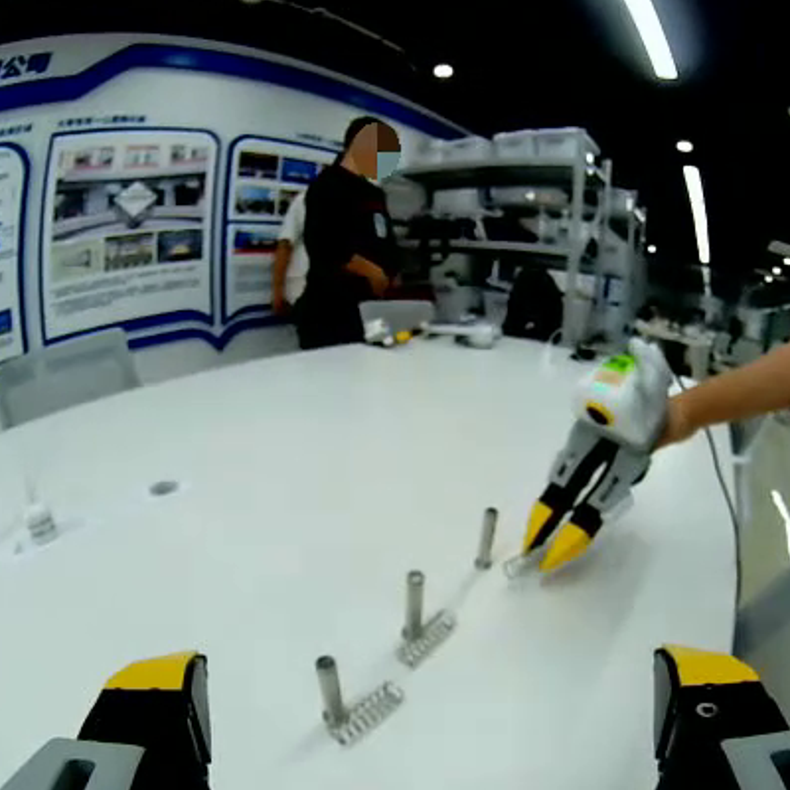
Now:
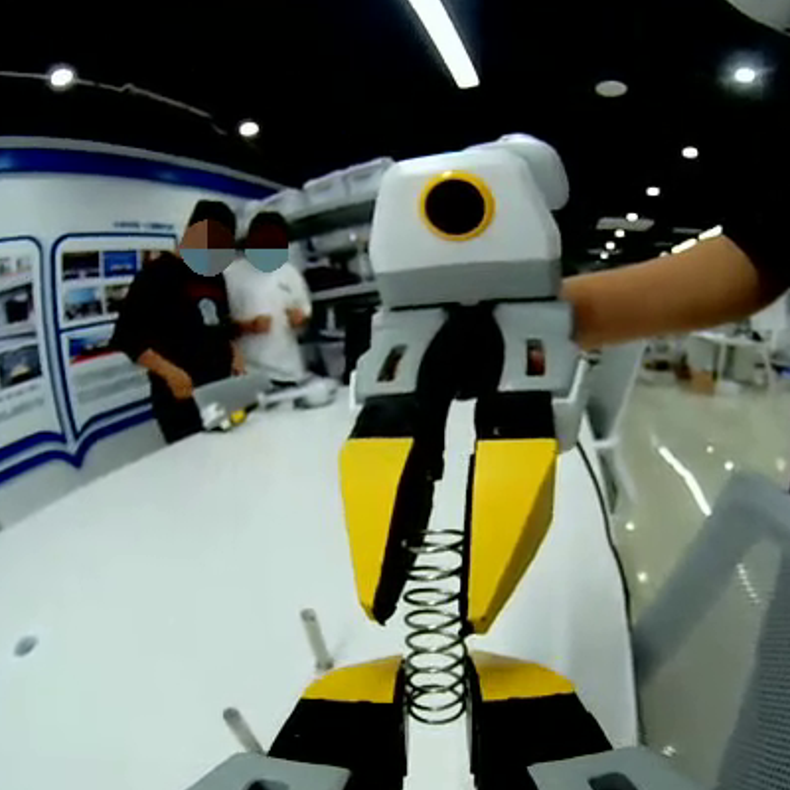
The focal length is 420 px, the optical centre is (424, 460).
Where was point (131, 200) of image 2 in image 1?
[316, 115]
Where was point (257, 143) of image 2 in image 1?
[450, 86]
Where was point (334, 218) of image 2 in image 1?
[518, 174]
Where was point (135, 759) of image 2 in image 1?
[276, 607]
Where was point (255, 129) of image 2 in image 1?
[449, 72]
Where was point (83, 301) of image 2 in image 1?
[257, 198]
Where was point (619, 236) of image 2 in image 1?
[786, 263]
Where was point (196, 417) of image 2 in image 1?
[359, 328]
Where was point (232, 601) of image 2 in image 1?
[397, 491]
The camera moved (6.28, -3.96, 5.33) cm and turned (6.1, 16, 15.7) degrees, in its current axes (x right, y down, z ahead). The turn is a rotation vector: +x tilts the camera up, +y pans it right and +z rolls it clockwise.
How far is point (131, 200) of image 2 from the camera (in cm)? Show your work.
In image 1: (316, 115)
Lens distortion: too large to triangulate
Depth by eye ≈ 172.2 cm
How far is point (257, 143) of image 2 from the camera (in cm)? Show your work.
In image 1: (450, 86)
Lens distortion: too large to triangulate
Depth by eye ≈ 266.2 cm
